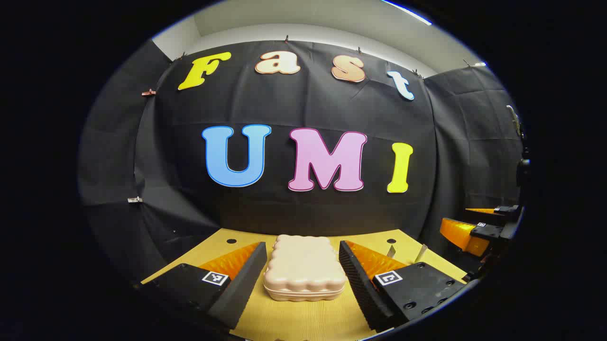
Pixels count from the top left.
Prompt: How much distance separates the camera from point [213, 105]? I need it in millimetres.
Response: Looks like 642 millimetres.

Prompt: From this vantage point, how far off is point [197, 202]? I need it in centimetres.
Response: Approximately 69.5 centimetres.

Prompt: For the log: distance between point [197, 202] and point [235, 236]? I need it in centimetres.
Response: Looks like 30.1 centimetres.

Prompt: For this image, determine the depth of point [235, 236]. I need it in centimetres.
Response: Approximately 72.5 centimetres.

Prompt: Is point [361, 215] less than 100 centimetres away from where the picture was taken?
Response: yes

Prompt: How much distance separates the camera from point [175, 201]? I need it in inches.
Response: Its depth is about 25.1 inches.

